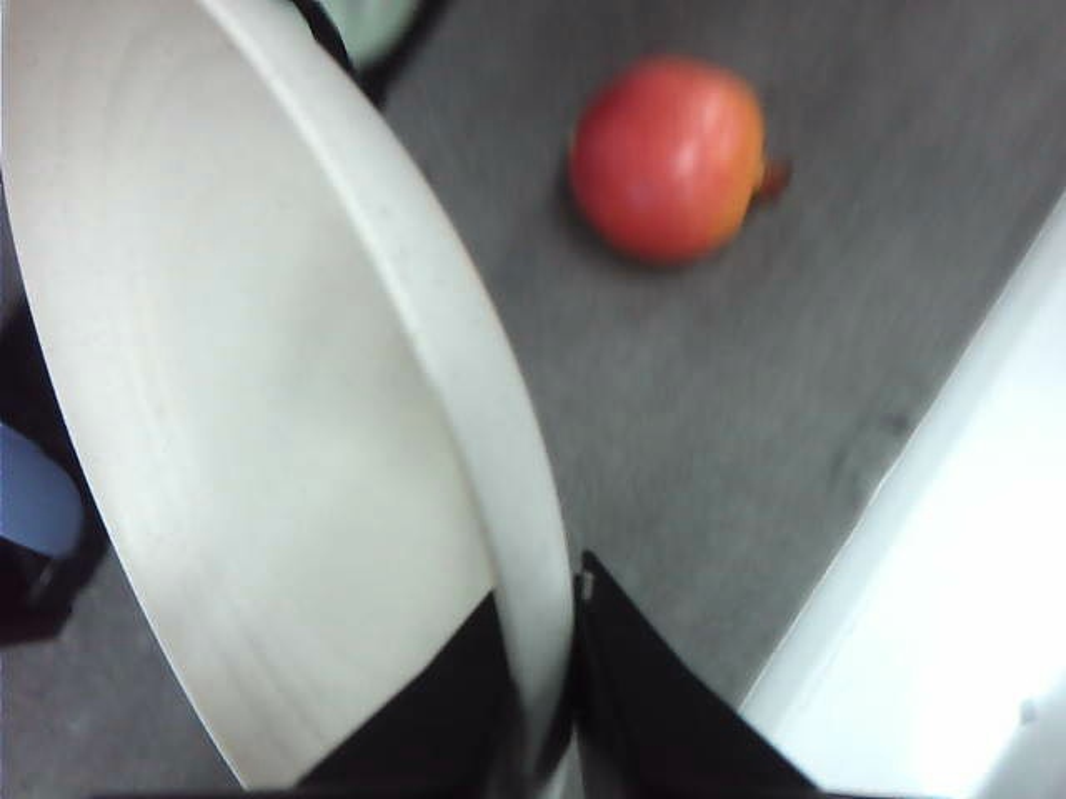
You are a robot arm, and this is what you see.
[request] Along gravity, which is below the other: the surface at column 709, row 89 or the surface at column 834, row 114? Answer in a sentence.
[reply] Of the surface at column 709, row 89 and the surface at column 834, row 114, the surface at column 834, row 114 is lower.
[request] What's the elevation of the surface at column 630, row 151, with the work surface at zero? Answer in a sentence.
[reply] The surface at column 630, row 151 is 6.6cm above the work surface.
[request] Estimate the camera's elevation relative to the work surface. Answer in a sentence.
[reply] The lens's height over the work surface is 33.4cm.
